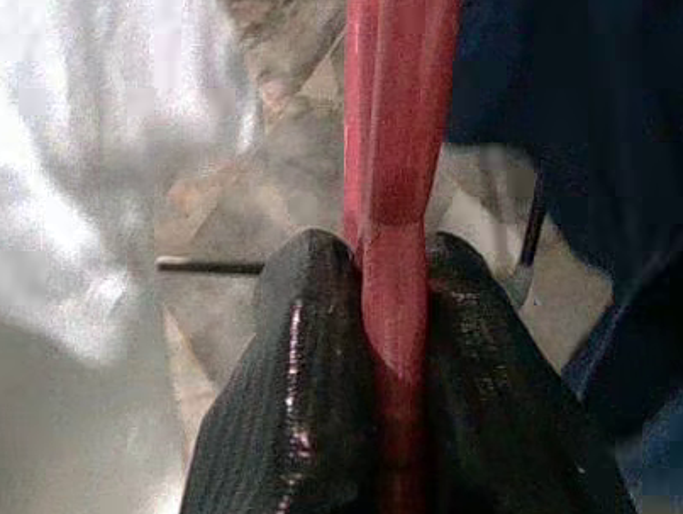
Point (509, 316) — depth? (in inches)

about 2.8 inches

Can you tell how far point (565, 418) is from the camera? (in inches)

about 2.5 inches

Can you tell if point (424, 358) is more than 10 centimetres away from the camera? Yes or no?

no

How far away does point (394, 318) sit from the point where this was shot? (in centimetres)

about 6.9 centimetres

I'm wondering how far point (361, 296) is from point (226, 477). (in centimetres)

about 2.4 centimetres

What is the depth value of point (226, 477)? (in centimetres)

about 6.0 centimetres

